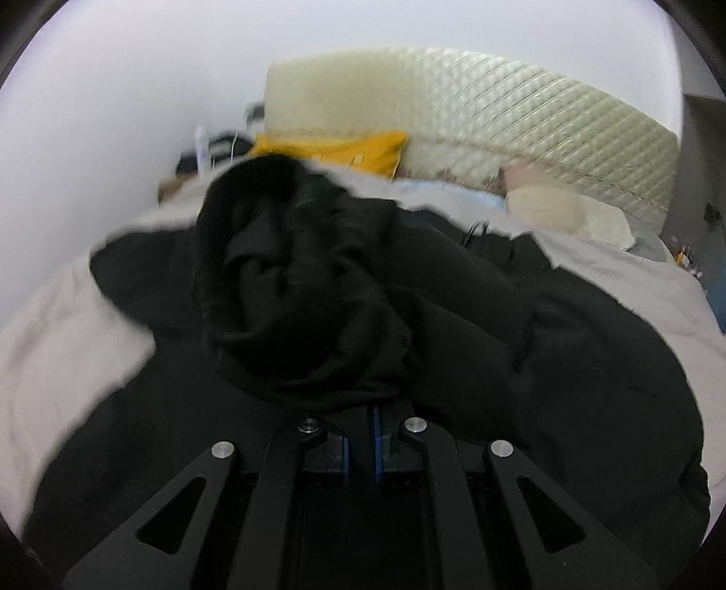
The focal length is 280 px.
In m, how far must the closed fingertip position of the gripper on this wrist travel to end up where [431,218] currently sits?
0.30

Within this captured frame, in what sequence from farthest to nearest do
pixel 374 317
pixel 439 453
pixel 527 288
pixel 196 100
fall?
pixel 196 100
pixel 527 288
pixel 374 317
pixel 439 453

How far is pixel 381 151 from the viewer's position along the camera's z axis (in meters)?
0.78

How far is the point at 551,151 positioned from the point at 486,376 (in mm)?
972

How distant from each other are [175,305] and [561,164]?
1.08m

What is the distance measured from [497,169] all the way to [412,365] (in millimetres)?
944

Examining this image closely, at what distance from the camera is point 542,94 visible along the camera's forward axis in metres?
0.58

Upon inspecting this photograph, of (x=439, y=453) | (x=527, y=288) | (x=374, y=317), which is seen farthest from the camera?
(x=527, y=288)

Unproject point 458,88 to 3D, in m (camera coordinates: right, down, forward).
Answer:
(0.340, -0.715, 0.697)

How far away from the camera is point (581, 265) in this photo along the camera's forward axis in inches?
15.25

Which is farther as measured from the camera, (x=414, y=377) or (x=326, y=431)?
(x=414, y=377)

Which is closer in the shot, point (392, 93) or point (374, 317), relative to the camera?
point (374, 317)

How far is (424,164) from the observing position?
2.906ft

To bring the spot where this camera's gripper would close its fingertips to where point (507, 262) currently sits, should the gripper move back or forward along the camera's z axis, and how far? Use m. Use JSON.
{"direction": "forward", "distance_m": 0.171}

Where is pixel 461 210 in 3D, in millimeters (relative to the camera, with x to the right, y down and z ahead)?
(204, -178, 504)

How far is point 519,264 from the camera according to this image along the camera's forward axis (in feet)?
0.97

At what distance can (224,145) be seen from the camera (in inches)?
43.79

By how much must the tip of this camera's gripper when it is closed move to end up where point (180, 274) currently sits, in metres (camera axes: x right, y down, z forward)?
(-0.208, -0.068, 0.152)

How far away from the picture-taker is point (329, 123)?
91.7cm

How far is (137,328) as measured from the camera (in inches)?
11.11

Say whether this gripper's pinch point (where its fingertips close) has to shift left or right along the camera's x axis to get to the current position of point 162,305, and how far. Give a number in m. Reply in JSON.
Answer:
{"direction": "left", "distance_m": 0.218}

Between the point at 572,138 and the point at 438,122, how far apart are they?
0.48 meters

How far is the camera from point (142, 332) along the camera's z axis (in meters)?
0.28

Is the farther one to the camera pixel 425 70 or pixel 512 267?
pixel 425 70

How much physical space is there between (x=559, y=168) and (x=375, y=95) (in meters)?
0.69

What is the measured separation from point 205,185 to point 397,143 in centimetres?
63.4

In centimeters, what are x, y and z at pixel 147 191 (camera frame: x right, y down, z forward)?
(-99.8, -52.3, 98.1)
